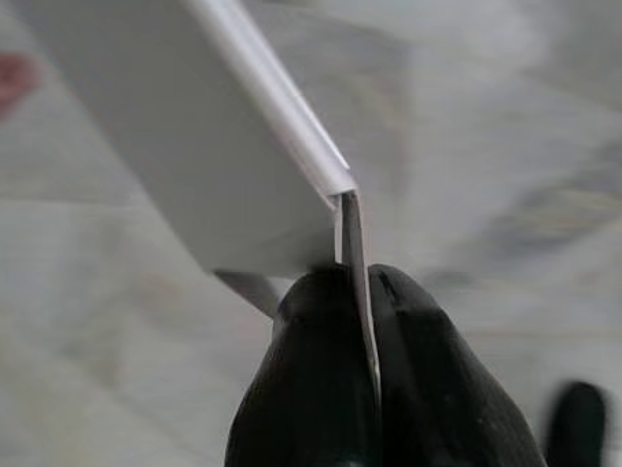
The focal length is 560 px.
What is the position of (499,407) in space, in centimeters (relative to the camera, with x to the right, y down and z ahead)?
(2.1, 2.0, 6.2)

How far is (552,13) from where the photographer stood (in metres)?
0.844

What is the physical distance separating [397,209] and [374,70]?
21.2 centimetres

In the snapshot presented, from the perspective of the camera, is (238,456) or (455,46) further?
(455,46)

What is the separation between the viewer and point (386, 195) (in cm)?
74.2

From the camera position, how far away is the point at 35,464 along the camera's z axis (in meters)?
0.751

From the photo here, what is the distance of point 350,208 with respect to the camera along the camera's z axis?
73 millimetres

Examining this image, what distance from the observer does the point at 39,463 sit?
0.751m

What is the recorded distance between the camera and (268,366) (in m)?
0.066

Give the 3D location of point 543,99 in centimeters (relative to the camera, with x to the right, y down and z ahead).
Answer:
(33.7, -19.4, 81.7)

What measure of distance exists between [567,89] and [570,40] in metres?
0.079

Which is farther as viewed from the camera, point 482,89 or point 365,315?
point 482,89

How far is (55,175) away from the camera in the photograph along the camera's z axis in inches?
31.60

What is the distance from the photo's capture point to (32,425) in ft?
2.506

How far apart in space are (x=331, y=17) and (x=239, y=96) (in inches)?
31.51

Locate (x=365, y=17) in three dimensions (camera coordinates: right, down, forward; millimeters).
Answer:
(80, -313, 820)

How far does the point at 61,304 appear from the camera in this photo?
790 millimetres

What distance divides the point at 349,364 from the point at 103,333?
2.558 feet

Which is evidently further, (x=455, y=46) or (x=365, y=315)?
(x=455, y=46)

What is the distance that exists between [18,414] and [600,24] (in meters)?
1.018

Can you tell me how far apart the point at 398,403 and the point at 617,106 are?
90.6 centimetres
